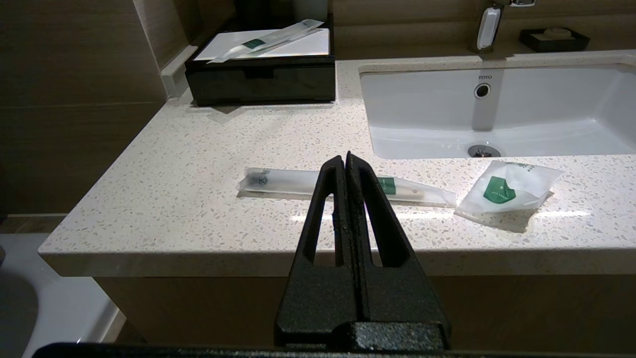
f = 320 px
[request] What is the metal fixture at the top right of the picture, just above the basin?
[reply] A faucet
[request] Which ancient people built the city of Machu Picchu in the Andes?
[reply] The Inca built Machu Picchu.
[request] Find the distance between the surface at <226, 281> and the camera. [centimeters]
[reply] It's 31.3 centimeters away.
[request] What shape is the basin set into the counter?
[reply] It is a rectangle with rounded corners.
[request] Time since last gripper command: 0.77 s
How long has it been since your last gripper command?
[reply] It has been 0.77 seconds since my last gripper command.
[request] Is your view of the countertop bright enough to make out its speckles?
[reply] Yes, the countertop is lit well enough for its speckles to be visible.
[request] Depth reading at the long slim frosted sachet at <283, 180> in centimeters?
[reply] 32.7 centimeters or so.
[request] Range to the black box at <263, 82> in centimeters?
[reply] About 46.2 centimeters.
